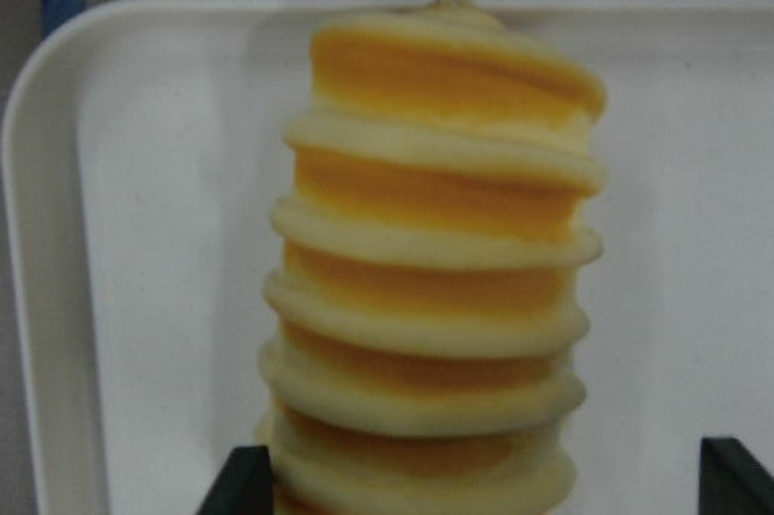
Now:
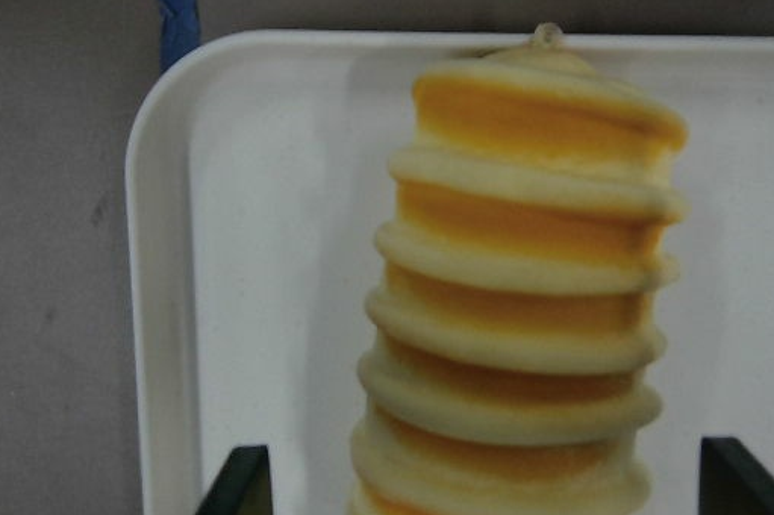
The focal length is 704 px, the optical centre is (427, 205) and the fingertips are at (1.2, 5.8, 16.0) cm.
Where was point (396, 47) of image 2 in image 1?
[296, 12]
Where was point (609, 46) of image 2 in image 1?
[523, 6]
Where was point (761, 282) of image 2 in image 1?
[693, 259]
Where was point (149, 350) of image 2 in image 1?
[37, 351]
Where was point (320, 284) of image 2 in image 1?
[222, 271]
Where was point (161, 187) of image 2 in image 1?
[45, 172]
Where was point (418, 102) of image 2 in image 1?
[314, 62]
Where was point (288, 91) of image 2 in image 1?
[182, 64]
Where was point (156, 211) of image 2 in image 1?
[41, 198]
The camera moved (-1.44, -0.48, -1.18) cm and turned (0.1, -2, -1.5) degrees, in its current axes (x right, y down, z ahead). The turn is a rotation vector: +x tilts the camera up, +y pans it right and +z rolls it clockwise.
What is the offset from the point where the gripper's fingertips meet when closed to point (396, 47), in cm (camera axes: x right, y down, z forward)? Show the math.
In image 1: (296, 12)
Lens distortion: small
Corrected for the turn = (296, 12) rotated by (-0.1, 2, 1.5) degrees = (326, 11)
Shift in x = 326 - 396 = -70 px
Pixels from centre = 326 - 427 = -101 px
Depth = (focal length · move right - pixels from centre · move ahead) / shift = (704 · (-1.44) - (-101) · (-1.18)) / (-70) = (-1013.76 - 119.18) / (-70) = -1132.94 / (-70) = 16.2 cm
Right of the camera = (x - centre x) · depth / focal length = (396 - 427) · 16.2 / 704 = -0.7 cm
Down from the camera = (y - centre y) · depth / focal length = (47 - 205) · 16.2 / 704 = -3.6 cm
From the fingertips = (right, down, depth) - fingertips = (-0.7, -3.6, 16.2) - (1.2, 5.8, 16.0) = (-1.9, -9.4, 0.2) cm
Is that point where the fingertips would close? no
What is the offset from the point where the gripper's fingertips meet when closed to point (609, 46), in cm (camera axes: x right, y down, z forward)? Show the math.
In image 1: (523, 6)
Lens distortion: small
Corrected for the turn = (523, 6) rotated by (-0.1, 2, 1.5) degrees = (553, 9)
Shift in x = 553 - 609 = -56 px
Pixels from centre = 553 - 427 = 126 px
Depth = (focal length · move right - pixels from centre · move ahead) / shift = (704 · (-1.44) - 126 · (-1.18)) / (-56) = (-1013.76 - (-148.68)) / (-56) = -865.08 / (-56) = 15.4 cm
Right of the camera = (x - centre x) · depth / focal length = (609 - 427) · 15.4 / 704 = 4.0 cm
Down from the camera = (y - centre y) · depth / focal length = (46 - 205) · 15.4 / 704 = -3.5 cm
From the fingertips = (right, down, depth) - fingertips = (4.0, -3.5, 15.4) - (1.2, 5.8, 16.0) = (2.8, -9.3, -0.6) cm
Is that point where the fingertips would close? no
